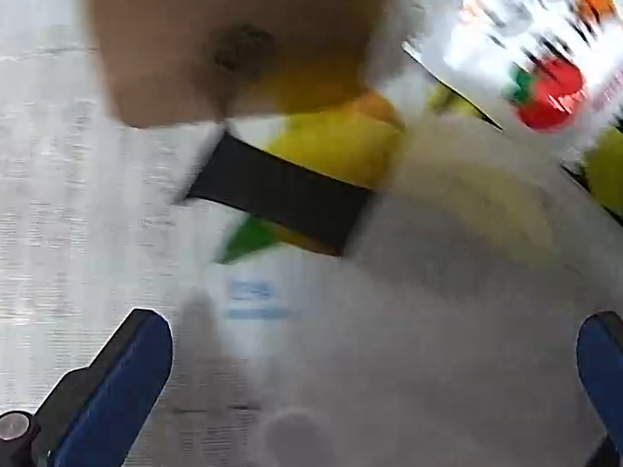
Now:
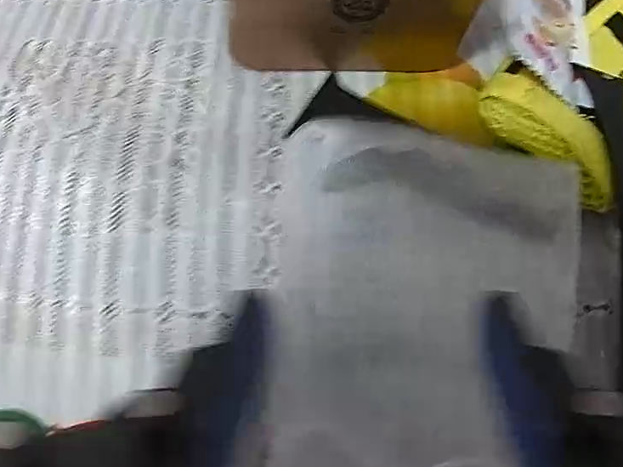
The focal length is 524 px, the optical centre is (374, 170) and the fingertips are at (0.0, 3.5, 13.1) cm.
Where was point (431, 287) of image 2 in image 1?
[330, 356]
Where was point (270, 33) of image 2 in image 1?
[152, 87]
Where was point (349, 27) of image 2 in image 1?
[236, 72]
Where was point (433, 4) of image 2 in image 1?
[322, 37]
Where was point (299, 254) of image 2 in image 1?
[191, 339]
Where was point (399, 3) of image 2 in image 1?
[284, 41]
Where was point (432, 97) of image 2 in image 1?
[339, 140]
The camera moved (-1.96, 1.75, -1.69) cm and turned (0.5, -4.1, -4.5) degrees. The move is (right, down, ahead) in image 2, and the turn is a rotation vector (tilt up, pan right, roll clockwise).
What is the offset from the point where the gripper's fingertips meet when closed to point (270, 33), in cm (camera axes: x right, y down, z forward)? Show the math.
In image 1: (152, 87)
Lens distortion: too large to triangulate
Depth by eye: about 16.2 cm
Right of the camera: about -3.3 cm
Down from the camera: about -4.4 cm
Offset = (right, down, depth) - fingertips = (-3.3, -4.4, 16.2) - (0.0, 3.5, 13.1) = (-3.3, -7.9, 3.1) cm
Is that point where the fingertips would close? no
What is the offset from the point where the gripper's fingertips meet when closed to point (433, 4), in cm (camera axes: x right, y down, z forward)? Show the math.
In image 1: (322, 37)
Lens distortion: small
With the camera's turn undone = (322, 37) rotated by (-0.5, 4.1, 4.5) degrees = (370, 40)
Disparity in x = 370 - 433 = -63 px
Pixels from centre = 370 - 374 = -4 px
Depth = (focal length * move right - pixels from centre * move ahead) / disparity = (524 * (-1.96) - (-4) * (-1.69)) / (-63) = (-1027.04 - 6.76) / (-63) = -1033.8 / (-63) = 16.4 cm
Right of the camera: about 1.9 cm
Down from the camera: about -5.4 cm
Offset = (right, down, depth) - fingertips = (1.9, -5.4, 16.4) - (0.0, 3.5, 13.1) = (1.9, -8.9, 3.3) cm
Is that point where the fingertips would close? no
